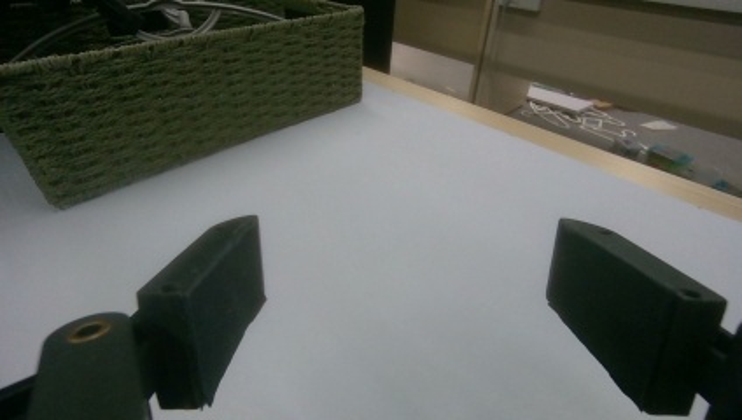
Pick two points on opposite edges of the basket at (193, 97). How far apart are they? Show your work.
Physical size ≈ 11.7 cm
Edges: (176, 38), (197, 158)
Size in pixels = √((197 − 176)² + (158 − 38)²) = 122 px
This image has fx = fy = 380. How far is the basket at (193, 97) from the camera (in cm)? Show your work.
Depth = focal length × physical size ÷ size in pixels = 380 × 11.7 ÷ 122 = 36.4 cm
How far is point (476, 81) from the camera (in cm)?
181.2
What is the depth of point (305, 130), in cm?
46.6
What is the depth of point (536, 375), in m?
0.22
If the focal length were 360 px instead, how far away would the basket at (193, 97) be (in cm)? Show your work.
Depth = focal length × physical size ÷ size in pixels = 360 × 11.7 ÷ 122 = 34.5 cm
